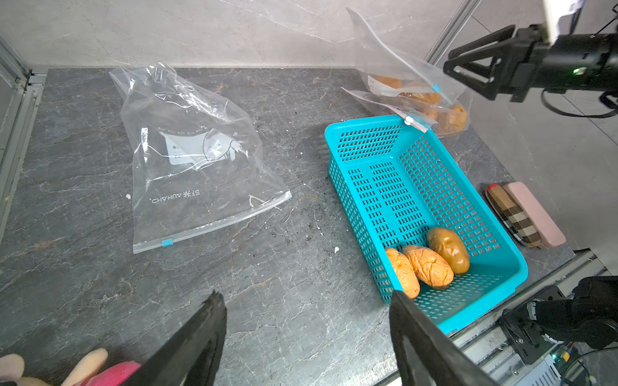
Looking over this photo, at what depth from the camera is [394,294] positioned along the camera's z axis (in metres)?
0.091

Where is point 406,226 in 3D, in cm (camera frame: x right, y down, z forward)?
(21.3, 8.5, 46.9)

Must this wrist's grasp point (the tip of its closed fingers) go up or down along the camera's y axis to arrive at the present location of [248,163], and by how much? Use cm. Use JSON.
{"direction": "up", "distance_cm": 9.1}

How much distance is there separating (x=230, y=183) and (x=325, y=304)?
268 mm

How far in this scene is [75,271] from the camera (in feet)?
1.002

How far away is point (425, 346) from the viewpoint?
0.068 metres

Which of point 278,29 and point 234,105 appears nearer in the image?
point 234,105

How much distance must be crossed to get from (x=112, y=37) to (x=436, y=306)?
0.808m

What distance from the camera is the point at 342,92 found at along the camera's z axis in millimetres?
644

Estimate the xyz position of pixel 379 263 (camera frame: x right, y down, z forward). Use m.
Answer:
(0.113, 0.118, 0.343)

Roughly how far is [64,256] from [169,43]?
47.1 centimetres

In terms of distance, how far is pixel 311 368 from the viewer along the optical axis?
1.027 ft

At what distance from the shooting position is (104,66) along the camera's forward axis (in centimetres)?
51.2

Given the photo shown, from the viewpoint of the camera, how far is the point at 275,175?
0.450 meters

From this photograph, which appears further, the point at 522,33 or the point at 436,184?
the point at 436,184

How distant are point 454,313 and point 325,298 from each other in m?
0.185

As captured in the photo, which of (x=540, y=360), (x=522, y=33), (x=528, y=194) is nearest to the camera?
(x=522, y=33)

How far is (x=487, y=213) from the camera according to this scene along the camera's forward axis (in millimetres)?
402

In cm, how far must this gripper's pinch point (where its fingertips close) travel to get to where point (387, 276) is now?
24.3

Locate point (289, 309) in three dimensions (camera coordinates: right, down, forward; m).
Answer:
(-0.030, 0.186, 0.343)

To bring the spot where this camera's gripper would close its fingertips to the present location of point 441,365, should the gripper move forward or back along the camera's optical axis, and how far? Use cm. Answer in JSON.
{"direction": "back", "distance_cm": 3.3}

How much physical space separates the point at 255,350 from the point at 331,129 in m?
0.358

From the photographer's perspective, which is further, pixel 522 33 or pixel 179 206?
pixel 179 206

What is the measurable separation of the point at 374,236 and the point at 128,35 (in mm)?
657

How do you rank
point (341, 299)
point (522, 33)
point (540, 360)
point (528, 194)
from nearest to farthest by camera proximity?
point (522, 33), point (341, 299), point (540, 360), point (528, 194)

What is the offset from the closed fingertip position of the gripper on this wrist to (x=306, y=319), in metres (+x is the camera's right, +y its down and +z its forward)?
(-0.004, 0.150, 0.247)

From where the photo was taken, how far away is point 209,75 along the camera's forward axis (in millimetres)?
551
